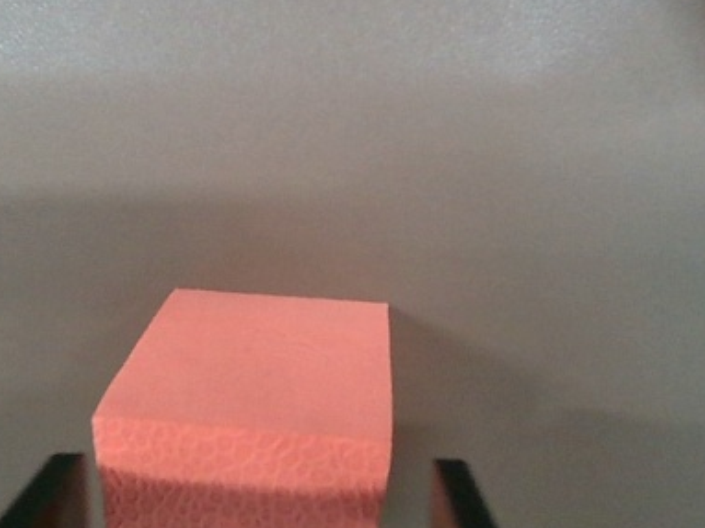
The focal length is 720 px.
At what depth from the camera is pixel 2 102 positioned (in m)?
0.182

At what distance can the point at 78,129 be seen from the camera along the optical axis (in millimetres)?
184

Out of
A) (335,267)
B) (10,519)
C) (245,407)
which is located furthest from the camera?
(335,267)

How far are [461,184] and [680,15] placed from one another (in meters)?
0.065

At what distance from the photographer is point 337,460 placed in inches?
5.40

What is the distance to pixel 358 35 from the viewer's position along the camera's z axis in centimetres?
17.0

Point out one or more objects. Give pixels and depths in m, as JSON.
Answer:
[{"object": "orange block", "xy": [247, 477], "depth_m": 0.139}]

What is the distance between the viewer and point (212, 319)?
181mm

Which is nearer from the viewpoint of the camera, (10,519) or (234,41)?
(10,519)

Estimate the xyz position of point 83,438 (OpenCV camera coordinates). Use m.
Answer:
(-0.083, 0.054, 0.216)

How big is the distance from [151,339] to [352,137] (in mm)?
70

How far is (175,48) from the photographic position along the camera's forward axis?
0.175m

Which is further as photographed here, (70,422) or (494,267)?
(70,422)

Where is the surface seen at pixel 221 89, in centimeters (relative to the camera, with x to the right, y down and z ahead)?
(-3.3, -4.4, 17.8)

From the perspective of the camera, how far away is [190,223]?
0.191 metres

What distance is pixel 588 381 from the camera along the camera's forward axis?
205 mm

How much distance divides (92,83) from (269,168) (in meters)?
0.051

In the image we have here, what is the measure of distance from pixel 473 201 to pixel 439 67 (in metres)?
0.036
